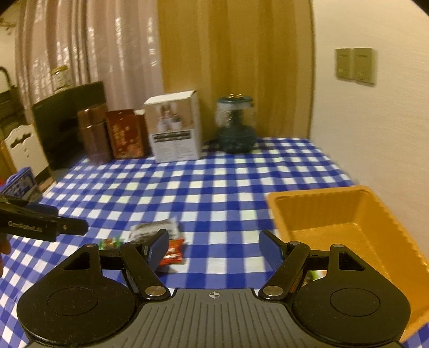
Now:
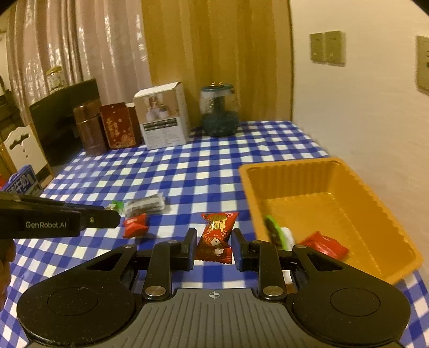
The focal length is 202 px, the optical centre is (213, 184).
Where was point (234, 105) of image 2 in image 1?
[253, 120]
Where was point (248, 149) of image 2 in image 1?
[268, 169]
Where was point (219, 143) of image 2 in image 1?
[235, 161]
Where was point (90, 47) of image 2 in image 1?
[99, 48]
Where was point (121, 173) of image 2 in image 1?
[127, 187]
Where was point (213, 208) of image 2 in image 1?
[233, 239]
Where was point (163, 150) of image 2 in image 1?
[173, 164]
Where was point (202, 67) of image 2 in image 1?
[219, 76]
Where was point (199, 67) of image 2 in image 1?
[215, 76]
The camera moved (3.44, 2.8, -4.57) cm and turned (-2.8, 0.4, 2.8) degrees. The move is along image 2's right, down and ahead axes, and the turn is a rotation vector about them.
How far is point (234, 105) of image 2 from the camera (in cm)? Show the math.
In image 1: (253, 120)
Lens distortion: too large to triangulate
Estimated depth ≈ 57.3 cm
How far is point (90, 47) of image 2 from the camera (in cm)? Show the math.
In image 1: (99, 48)
Lens distortion: too large to triangulate
Estimated depth ≈ 109.7 cm
